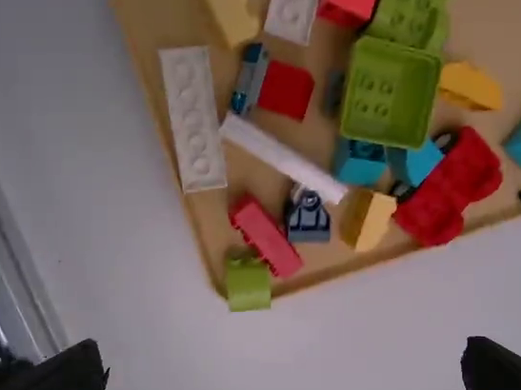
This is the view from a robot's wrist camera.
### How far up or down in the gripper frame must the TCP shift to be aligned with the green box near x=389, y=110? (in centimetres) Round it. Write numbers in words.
Three centimetres up

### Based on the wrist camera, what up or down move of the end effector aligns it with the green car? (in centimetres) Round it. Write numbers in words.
Nine centimetres up

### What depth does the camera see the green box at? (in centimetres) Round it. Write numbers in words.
Twenty-six centimetres

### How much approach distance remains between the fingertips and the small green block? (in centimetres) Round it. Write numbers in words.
Sixteen centimetres

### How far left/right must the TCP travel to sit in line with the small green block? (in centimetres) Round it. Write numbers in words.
Three centimetres to the left

